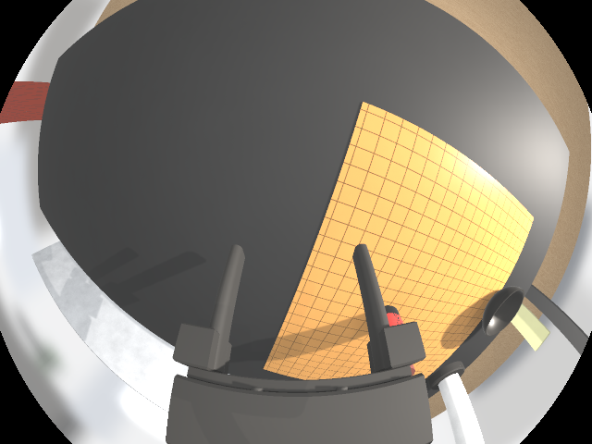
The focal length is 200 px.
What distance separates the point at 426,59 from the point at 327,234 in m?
0.23

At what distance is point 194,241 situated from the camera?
22.2cm

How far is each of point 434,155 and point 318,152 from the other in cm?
12.2

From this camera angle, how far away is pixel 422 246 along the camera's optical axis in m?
0.19

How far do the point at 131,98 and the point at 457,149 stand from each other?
17.14 inches

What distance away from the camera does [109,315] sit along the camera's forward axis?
428 millimetres

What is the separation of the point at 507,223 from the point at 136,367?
0.92 m

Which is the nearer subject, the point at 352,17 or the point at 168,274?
the point at 352,17

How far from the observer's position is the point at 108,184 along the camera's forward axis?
22.1 centimetres

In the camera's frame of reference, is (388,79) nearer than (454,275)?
Yes

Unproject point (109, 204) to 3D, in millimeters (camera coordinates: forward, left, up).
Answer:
(232, 326, 30)

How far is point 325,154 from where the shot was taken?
176mm

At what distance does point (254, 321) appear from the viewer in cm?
24.6

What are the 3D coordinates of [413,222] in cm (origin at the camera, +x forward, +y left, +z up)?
(18.1, -12.3, 0.0)

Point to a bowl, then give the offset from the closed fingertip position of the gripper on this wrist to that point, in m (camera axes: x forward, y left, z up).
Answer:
[496,304], offset (0.031, -0.296, -0.103)

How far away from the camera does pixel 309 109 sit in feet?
0.54

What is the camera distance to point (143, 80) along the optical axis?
168 mm

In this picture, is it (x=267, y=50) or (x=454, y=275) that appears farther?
(x=454, y=275)
